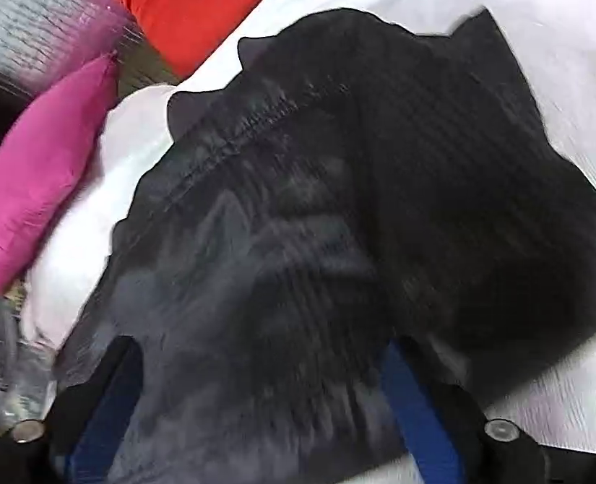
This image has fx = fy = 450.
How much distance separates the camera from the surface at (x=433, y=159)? ~5.7 inches
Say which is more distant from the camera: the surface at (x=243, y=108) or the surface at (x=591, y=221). The surface at (x=243, y=108)
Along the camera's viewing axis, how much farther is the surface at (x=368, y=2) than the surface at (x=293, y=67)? ~5.1 inches
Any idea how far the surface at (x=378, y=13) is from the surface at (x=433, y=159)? ~8.7 inches
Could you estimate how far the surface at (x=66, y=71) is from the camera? ~34.3 inches
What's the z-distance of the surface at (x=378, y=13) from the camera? ~12.1 inches
